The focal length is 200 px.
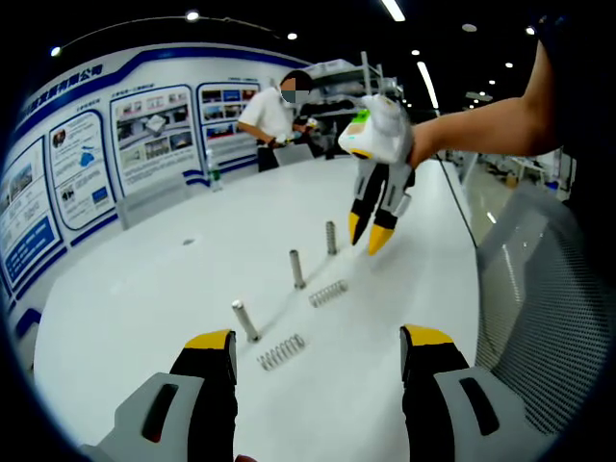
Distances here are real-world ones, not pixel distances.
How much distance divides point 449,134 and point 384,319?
0.256m

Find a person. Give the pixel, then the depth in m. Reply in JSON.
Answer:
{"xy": [273, 116], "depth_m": 1.334}

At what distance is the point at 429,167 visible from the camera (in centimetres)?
100.2

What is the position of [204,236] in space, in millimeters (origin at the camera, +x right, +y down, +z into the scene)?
(-279, 1, 472)

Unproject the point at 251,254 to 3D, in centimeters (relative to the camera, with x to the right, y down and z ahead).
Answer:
(-11.6, 3.5, 37.1)

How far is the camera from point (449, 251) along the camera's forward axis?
0.307 metres

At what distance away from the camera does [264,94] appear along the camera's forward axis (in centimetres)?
124.6

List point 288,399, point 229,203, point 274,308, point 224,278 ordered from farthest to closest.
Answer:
point 229,203 > point 224,278 > point 274,308 > point 288,399

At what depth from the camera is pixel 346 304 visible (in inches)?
9.58

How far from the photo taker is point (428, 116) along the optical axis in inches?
135.75

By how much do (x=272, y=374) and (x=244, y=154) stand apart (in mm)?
2592

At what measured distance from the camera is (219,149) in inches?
80.27

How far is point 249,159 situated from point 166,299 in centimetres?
246.4

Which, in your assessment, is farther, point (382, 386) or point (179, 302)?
point (179, 302)

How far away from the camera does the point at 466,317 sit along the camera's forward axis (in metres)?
0.185

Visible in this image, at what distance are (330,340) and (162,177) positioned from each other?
2.167 m

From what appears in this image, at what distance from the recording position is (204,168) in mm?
1958

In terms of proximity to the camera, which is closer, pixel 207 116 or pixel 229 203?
pixel 229 203

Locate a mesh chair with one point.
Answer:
[539,290]
